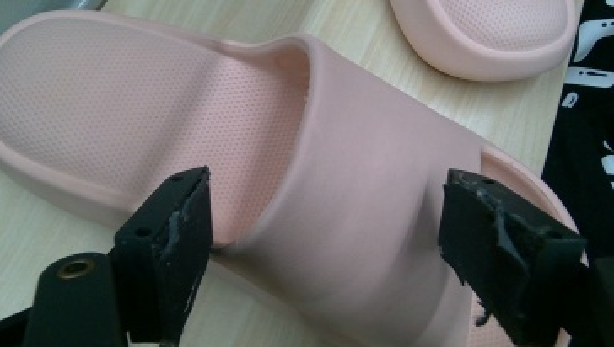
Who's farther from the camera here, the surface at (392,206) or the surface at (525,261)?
The surface at (392,206).

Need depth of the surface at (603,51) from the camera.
28.9cm.

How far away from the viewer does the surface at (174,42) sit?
16.7cm.

